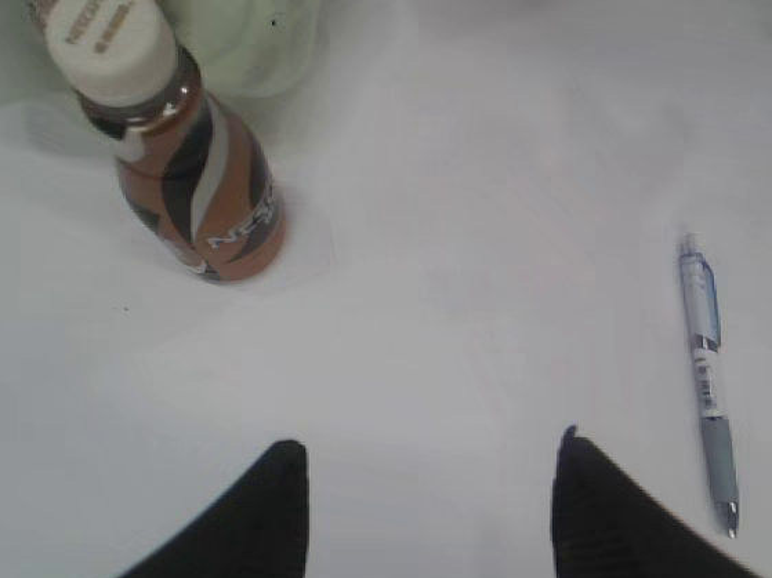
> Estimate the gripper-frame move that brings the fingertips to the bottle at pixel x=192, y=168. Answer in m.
Left by 0.082 metres; up by 0.033 metres; forward by 0.138 metres
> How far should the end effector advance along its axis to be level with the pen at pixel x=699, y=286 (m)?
0.227 metres
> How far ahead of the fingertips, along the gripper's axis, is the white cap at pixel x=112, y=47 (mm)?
97 millimetres
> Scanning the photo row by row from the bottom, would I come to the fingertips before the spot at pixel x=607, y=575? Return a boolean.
False
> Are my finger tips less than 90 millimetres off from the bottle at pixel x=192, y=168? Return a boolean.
False
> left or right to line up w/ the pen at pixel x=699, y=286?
Right
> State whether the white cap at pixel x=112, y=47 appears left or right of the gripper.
Left
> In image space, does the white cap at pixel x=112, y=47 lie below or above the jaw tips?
Above
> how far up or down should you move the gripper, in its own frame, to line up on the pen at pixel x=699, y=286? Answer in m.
Down by 0.041 metres
